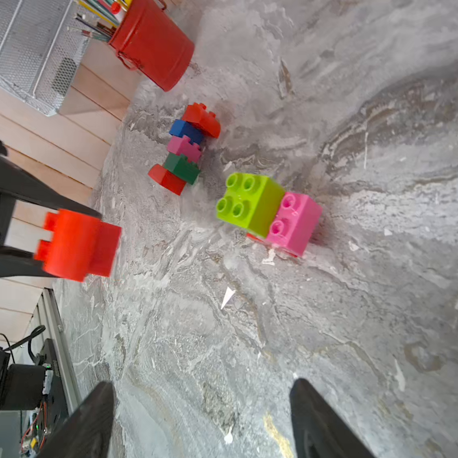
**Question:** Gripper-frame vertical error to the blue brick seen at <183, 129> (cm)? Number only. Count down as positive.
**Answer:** -5.2

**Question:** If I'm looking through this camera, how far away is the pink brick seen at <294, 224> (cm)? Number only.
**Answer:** 16.2

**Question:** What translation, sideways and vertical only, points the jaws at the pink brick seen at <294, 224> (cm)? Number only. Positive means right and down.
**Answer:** (5.2, -2.4)

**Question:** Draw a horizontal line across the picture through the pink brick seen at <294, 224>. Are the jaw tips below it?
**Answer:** yes

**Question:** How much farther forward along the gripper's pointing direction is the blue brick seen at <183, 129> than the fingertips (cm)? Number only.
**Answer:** 29.2

